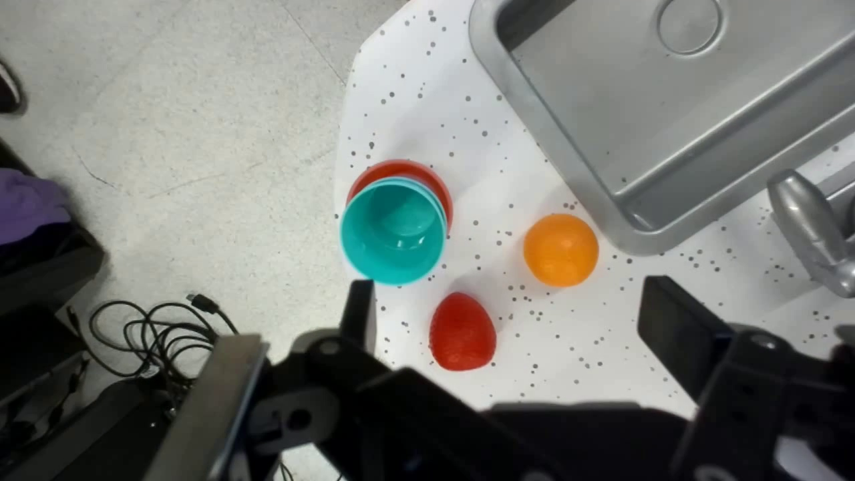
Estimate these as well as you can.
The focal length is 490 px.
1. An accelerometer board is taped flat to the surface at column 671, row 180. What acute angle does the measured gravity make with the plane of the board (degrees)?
11 degrees.
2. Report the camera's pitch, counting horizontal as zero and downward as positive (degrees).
73 degrees.
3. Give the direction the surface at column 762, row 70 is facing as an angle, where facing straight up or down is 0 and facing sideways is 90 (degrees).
6 degrees.
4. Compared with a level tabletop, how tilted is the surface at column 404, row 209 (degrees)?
12 degrees.
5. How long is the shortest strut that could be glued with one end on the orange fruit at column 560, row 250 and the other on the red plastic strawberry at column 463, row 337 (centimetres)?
4.1 cm.
